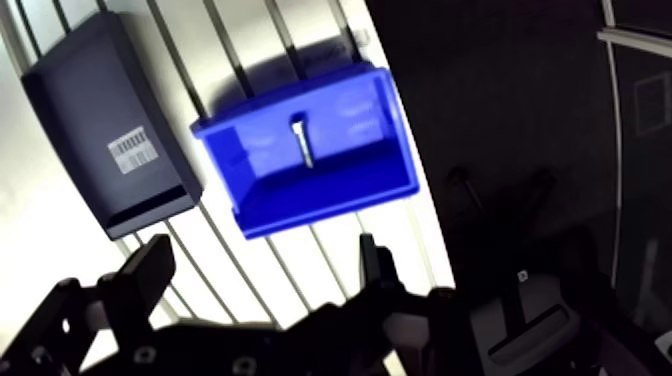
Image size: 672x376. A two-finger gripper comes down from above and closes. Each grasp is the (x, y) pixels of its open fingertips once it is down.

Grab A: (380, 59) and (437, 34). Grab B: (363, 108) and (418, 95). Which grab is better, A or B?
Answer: B

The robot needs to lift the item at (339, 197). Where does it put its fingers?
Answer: [[291, 66], [313, 113]]

